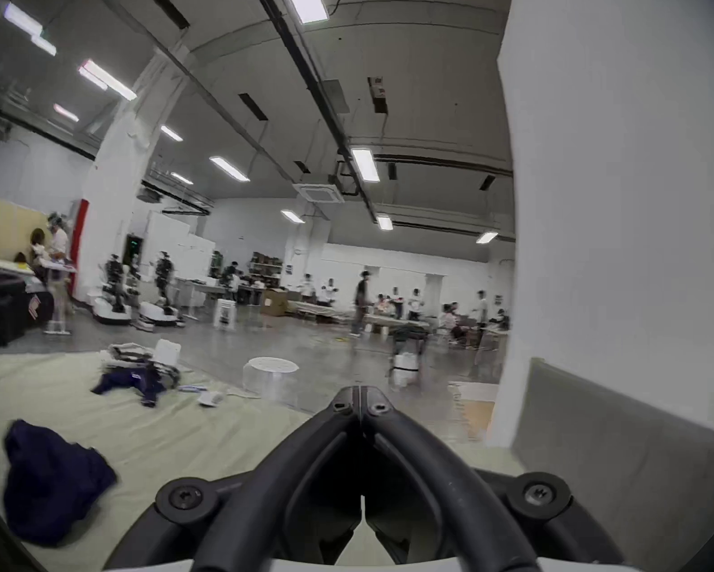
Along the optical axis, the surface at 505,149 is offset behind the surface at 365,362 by 1.29m.
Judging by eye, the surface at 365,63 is 3.76m from the camera.
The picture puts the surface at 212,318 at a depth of 5.10m.
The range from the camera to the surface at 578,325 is 0.63m.
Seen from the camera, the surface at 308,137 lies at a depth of 6.55m.
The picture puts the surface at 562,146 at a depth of 0.73m.
